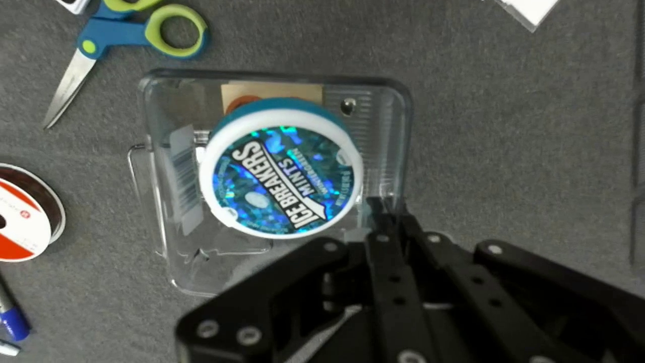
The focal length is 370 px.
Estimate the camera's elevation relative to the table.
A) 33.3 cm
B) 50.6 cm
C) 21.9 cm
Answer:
A
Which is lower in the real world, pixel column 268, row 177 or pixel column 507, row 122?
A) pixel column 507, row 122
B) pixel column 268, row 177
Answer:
A
